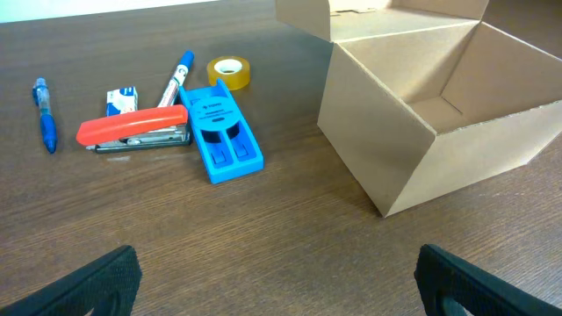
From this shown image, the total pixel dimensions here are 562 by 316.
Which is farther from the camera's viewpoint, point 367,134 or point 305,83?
point 305,83

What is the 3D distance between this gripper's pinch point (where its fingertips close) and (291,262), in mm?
141

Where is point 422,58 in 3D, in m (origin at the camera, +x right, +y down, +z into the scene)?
(0.159, -0.114, 0.320)

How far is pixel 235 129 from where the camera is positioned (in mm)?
295

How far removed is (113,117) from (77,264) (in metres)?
0.135

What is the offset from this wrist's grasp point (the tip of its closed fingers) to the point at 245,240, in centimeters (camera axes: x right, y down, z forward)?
(-2.9, 3.4, 14.2)

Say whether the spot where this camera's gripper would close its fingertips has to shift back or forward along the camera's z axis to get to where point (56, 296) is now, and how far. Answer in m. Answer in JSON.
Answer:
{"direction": "back", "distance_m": 0.033}

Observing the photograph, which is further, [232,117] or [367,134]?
[232,117]

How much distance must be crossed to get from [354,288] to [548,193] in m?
0.239

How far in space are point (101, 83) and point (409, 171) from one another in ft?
1.231

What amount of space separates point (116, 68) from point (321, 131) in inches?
11.62

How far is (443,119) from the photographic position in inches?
14.05

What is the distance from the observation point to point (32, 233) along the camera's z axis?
0.229 metres

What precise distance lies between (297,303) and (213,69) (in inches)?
11.34

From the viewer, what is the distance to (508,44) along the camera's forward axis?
294 mm

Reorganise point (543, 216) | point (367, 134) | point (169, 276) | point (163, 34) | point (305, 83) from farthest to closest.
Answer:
point (163, 34) → point (305, 83) → point (543, 216) → point (367, 134) → point (169, 276)

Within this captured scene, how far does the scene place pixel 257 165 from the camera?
275mm

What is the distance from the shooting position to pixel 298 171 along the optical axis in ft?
0.945

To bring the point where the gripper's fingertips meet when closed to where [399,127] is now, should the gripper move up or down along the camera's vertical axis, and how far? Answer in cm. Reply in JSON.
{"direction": "up", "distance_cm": 5.7}

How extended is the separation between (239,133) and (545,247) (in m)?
0.301

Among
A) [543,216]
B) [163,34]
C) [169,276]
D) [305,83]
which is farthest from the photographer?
[163,34]

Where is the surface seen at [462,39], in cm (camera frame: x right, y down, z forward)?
(20.6, -13.7, 32.3)

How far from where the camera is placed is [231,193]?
0.266 m

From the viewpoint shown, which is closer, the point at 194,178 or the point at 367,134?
the point at 367,134

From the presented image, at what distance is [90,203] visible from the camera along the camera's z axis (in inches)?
9.85

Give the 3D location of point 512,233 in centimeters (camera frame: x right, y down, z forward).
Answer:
(21.0, 6.7, 25.7)

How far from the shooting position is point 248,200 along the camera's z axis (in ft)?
0.861
